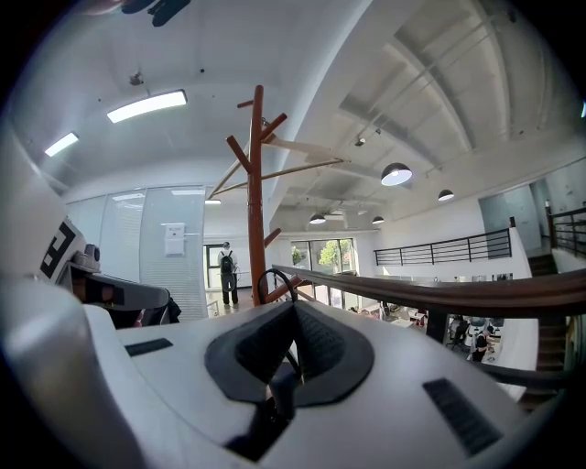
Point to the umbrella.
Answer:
(279, 395)

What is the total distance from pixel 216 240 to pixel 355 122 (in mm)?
4527

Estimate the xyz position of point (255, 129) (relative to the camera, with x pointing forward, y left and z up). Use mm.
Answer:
(326, 107, 288)

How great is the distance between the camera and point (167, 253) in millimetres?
1664

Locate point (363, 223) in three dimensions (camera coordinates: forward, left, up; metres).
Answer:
(5.139, -2.709, 0.391)

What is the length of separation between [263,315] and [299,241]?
18.417ft

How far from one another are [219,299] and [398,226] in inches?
273.07

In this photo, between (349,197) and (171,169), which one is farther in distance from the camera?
(349,197)

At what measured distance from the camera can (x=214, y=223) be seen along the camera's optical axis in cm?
380.5

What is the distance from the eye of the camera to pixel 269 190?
2.349 meters

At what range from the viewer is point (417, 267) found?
4343mm

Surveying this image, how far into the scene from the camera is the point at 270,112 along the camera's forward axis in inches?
73.39

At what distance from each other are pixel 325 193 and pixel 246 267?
3621 mm

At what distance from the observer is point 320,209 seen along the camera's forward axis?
18.070 ft

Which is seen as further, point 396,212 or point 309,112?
point 396,212

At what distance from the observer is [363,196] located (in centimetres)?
494.4

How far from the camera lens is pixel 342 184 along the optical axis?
4.257 meters

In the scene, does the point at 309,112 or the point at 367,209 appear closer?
the point at 309,112
